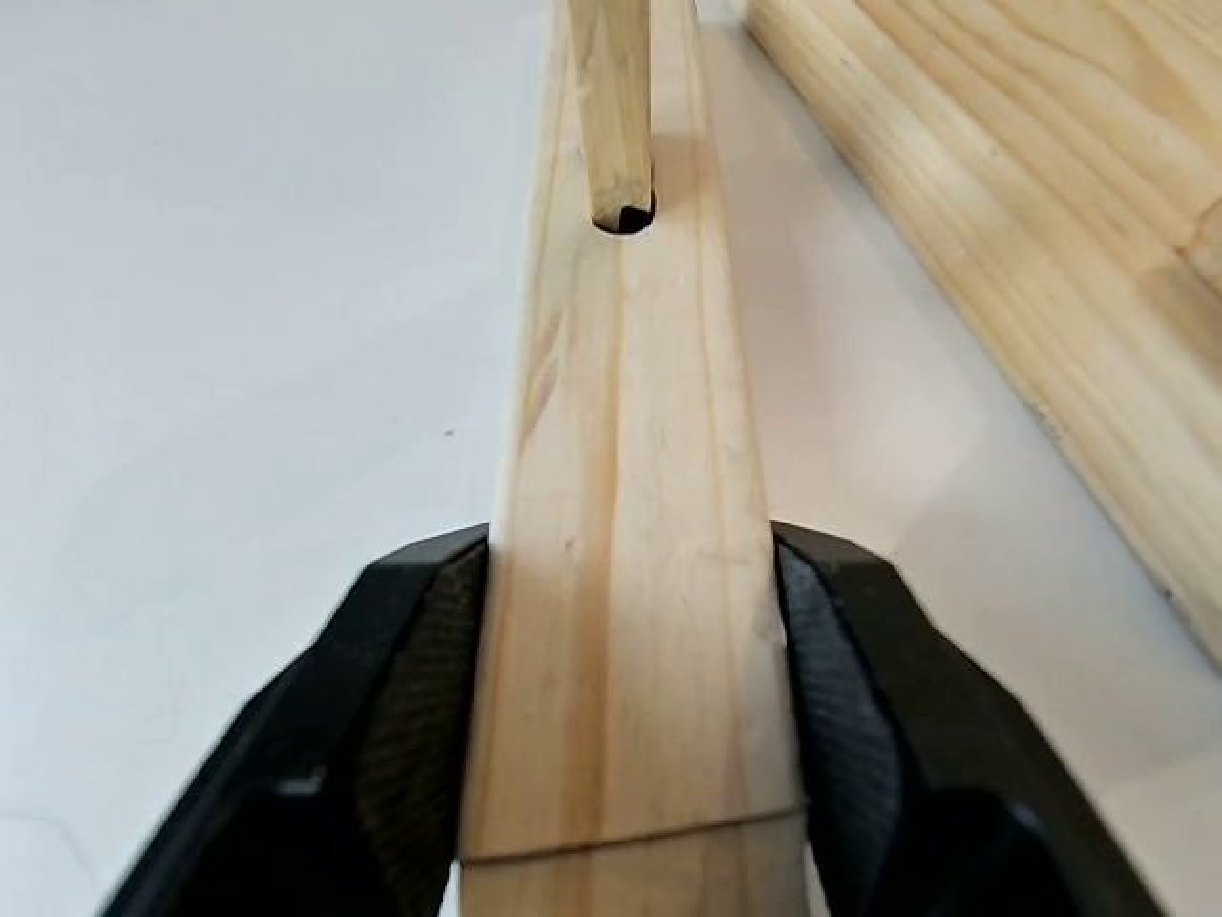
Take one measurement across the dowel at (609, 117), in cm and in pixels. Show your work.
Physical size ~ 1.2 cm
Endpoints: (580, 118), (649, 116)
Size in pixels = sqrt((649 - 580)**2 + (118 - 116)**2) = 69 px
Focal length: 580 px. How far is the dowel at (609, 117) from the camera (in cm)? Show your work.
Depth = focal length * physical size / size in pixels = 580 * 1.2 / 69 = 10.1 cm
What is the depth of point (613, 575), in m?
0.080
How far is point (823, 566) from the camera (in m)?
0.069
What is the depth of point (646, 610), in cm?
7.7
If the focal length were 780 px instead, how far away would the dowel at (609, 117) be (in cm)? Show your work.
Depth = focal length * physical size / size in pixels = 780 * 1.2 / 69 = 13.6 cm
